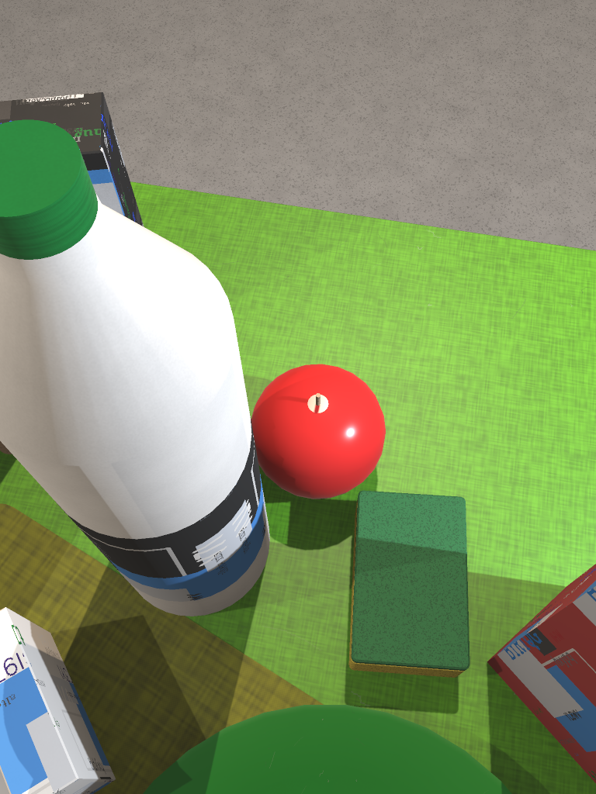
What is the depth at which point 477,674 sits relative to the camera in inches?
16.63

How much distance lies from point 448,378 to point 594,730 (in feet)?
0.75

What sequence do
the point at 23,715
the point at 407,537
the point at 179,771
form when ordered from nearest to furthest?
the point at 23,715 < the point at 179,771 < the point at 407,537

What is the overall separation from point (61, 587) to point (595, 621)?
0.30 metres

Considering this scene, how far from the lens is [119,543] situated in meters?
0.31

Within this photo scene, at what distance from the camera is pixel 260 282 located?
1.777 ft

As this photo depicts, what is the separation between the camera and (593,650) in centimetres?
29.6

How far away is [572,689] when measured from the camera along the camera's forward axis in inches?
13.43

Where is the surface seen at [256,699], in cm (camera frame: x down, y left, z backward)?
(16.4, 2.3, -41.8)

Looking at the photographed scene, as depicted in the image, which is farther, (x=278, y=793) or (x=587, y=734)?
(x=278, y=793)

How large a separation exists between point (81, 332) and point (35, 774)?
233 millimetres

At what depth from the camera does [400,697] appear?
41.8 centimetres

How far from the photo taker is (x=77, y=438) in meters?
0.22

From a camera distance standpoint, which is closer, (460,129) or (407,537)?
(407,537)

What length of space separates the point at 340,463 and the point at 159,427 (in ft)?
0.65

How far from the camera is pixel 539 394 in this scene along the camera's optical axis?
19.64 inches

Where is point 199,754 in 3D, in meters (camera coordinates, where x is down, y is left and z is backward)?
(0.180, 0.049, -0.386)
